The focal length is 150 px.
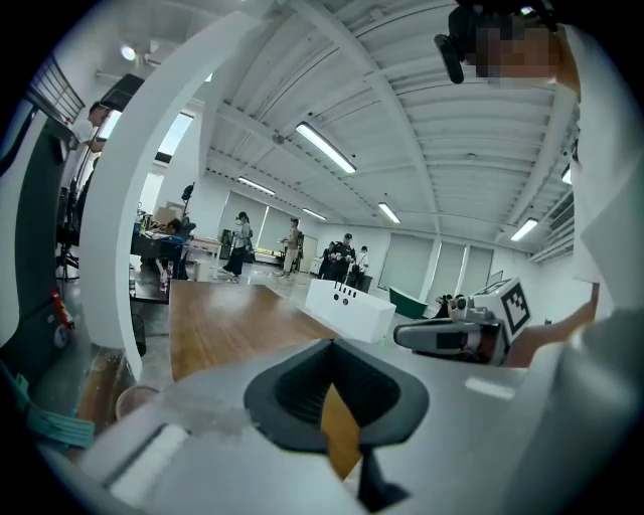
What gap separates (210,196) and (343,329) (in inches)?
225.52

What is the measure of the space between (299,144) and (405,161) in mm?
1898

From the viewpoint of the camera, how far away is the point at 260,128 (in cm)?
188.1

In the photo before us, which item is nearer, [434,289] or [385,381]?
[385,381]

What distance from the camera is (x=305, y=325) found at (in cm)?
66.0

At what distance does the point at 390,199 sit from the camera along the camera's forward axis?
3.489m

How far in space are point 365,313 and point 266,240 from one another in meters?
4.353

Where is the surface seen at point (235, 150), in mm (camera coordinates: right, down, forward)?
(-2145, -2621, 2801)

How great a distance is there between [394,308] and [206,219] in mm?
6043

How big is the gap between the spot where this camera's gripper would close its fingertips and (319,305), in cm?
260.6

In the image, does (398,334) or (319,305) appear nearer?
(398,334)

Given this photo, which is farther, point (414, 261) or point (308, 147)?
point (414, 261)

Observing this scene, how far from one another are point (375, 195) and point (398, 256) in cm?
199.5

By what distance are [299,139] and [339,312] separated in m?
3.049

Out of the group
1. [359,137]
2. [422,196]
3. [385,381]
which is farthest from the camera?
[422,196]

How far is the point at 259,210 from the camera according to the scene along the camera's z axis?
5115 millimetres

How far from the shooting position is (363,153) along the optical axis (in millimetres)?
2239

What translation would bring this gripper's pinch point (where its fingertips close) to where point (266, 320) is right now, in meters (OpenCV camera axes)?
(-0.267, 0.199, 0.489)

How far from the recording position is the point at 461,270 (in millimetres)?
3393

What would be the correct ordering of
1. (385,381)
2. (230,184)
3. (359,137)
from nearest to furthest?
(385,381)
(359,137)
(230,184)

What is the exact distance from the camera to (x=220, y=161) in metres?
3.015

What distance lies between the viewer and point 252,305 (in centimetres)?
68.7

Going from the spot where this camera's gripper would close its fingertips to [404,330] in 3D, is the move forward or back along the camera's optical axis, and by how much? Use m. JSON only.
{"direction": "forward", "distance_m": 0.055}

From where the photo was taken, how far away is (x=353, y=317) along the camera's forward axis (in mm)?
2184

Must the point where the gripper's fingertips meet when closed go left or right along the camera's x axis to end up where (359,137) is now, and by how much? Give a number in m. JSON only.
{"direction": "right", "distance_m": 0.486}

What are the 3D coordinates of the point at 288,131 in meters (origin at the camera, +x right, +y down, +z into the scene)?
(-0.656, -2.206, 2.072)

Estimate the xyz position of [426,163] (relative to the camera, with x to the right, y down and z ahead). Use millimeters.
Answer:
(1564, -1550, 1910)
